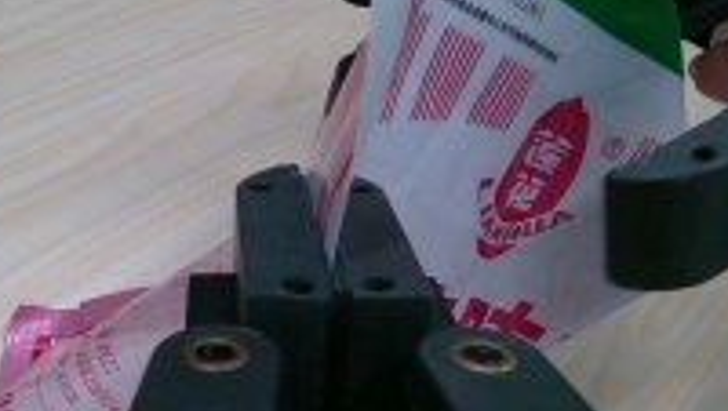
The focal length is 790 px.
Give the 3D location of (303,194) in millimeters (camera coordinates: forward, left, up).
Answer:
(109, 9, 1)

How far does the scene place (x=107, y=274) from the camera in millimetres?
253

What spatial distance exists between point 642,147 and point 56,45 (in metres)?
0.279

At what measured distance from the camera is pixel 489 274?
0.147m

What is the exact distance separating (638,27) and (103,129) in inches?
9.27

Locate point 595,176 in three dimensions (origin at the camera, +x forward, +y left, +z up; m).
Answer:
(0.150, -0.041, 0.005)

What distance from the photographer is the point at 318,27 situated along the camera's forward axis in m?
0.427

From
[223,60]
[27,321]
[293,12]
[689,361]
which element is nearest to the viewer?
[27,321]

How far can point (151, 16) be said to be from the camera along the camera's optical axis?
0.387 m

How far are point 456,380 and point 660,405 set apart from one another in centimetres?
23.9

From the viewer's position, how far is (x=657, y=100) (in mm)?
147

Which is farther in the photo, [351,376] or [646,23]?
[646,23]

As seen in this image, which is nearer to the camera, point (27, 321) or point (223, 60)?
point (27, 321)

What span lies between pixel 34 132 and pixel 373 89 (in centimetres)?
23.9

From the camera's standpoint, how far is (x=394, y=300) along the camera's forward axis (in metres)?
0.082

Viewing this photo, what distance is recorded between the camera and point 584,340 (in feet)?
0.985

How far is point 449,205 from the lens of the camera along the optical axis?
0.422 feet

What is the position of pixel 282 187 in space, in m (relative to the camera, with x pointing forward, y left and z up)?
(0.114, 0.012, 0.003)

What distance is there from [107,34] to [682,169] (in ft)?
1.026

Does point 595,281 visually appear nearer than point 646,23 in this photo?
No

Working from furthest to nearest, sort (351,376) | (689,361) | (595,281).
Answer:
(689,361)
(595,281)
(351,376)

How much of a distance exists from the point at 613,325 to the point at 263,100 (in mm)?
174

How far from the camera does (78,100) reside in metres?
0.319
